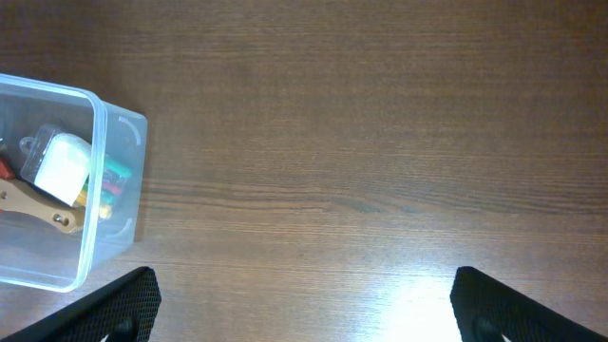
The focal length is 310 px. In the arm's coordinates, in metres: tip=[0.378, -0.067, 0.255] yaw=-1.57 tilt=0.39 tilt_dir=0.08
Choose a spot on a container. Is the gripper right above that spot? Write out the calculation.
Container: pixel (49, 256)
Going straight down, the gripper lands at: (309, 190)
Error right in the image ≈ -0.324 m
Error up in the image ≈ -0.089 m
Image right, in the arm's axes = (cos(yaw), sin(yaw)) = (cos(-1.57), sin(-1.57)) = (0.001, -1.000)
Image up, in the arm's axes = (-sin(yaw), cos(yaw)) = (1.000, 0.001)
Move = error right × image right + error up × image up = -0.324 × (0.001, -1.000) + (-0.089) × (1.000, 0.001) = (-0.089, 0.324) m
New position = tip + move = (0.378, -0.067) + (-0.089, 0.324) = (0.289, 0.257) m
Distance to move = √((-0.089)² + 0.324²) = 0.336 m
Lined up (within 0.02 m)? 0.336 ≥ 0.02, so no
